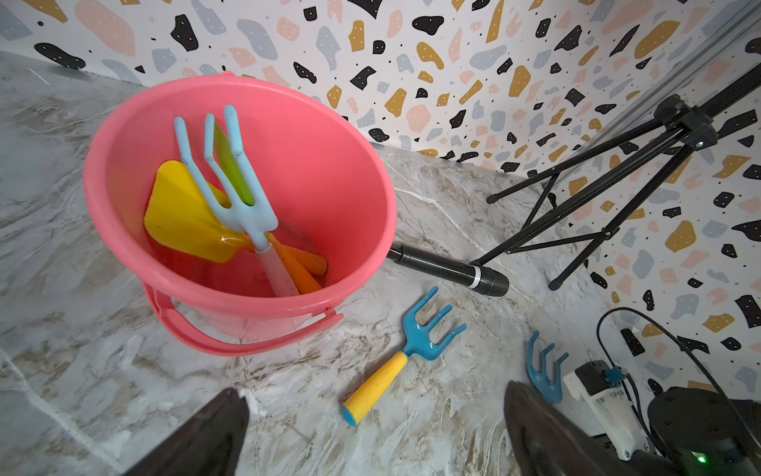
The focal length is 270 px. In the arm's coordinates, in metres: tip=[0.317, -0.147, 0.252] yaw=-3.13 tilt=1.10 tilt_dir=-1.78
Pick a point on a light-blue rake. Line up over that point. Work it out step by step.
Light-blue rake: at (255, 217)
Where the gripper would land: (285, 425)
Gap right in the picture: about -0.068 m
Gap up in the picture: about 0.146 m
Picture right, in the arm's axes = (cos(yaw), sin(yaw)) = (cos(-3.13), sin(-3.13)) = (-1.000, -0.012)
Picture up, in the arm's axes = (-sin(yaw), cos(yaw)) = (0.012, -1.000)
Move = gap right * picture right + gap up * picture up = -0.068 * (-1.000, -0.012) + 0.146 * (0.012, -1.000) = (0.070, -0.145) m
Target = tip + move = (0.317, -0.147) + (0.070, -0.145) = (0.387, -0.292) m
Distance to move = sqrt(0.070^2 + (-0.145)^2) = 0.161 m
Lined up before moving (within 0.02 m)? 0.161 >= 0.02, so no
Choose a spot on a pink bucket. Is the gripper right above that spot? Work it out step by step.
Pink bucket: at (247, 80)
Where the gripper would land: (285, 425)
Gap right in the picture: about -0.100 m
Gap up in the picture: about 0.239 m
Picture right, in the arm's axes = (cos(yaw), sin(yaw)) = (cos(-3.13), sin(-3.13)) = (-1.000, -0.012)
Picture up, in the arm's axes = (-sin(yaw), cos(yaw)) = (0.012, -1.000)
Move = gap right * picture right + gap up * picture up = -0.100 * (-1.000, -0.012) + 0.239 * (0.012, -1.000) = (0.103, -0.238) m
Target = tip + move = (0.317, -0.147) + (0.103, -0.238) = (0.420, -0.385) m
Distance to move = sqrt(0.103^2 + (-0.238)^2) = 0.259 m
Lined up (within 0.02 m)? 0.259 >= 0.02, so no
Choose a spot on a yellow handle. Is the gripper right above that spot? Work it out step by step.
Yellow handle: at (394, 359)
Where the gripper would land: (285, 425)
Gap right in the picture: about 0.123 m
Gap up in the picture: about 0.069 m
Picture right, in the arm's axes = (cos(yaw), sin(yaw)) = (cos(-3.13), sin(-3.13)) = (-1.000, -0.012)
Picture up, in the arm's axes = (-sin(yaw), cos(yaw)) = (0.012, -1.000)
Move = gap right * picture right + gap up * picture up = 0.123 * (-1.000, -0.012) + 0.069 * (0.012, -1.000) = (-0.122, -0.070) m
Target = tip + move = (0.317, -0.147) + (-0.122, -0.070) = (0.195, -0.217) m
Distance to move = sqrt((-0.122)^2 + (-0.070)^2) = 0.141 m
Lined up (within 0.02 m)? 0.141 >= 0.02, so no
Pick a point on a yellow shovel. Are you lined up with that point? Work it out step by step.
Yellow shovel: at (180, 218)
Where the gripper would land: (285, 425)
Gap right in the picture: about -0.125 m
Gap up in the picture: about 0.135 m
Picture right, in the arm's axes = (cos(yaw), sin(yaw)) = (cos(-3.13), sin(-3.13)) = (-1.000, -0.012)
Picture up, in the arm's axes = (-sin(yaw), cos(yaw)) = (0.012, -1.000)
Move = gap right * picture right + gap up * picture up = -0.125 * (-1.000, -0.012) + 0.135 * (0.012, -1.000) = (0.127, -0.134) m
Target = tip + move = (0.317, -0.147) + (0.127, -0.134) = (0.444, -0.281) m
Distance to move = sqrt(0.127^2 + (-0.134)^2) = 0.185 m
Lined up (within 0.02 m)? 0.185 >= 0.02, so no
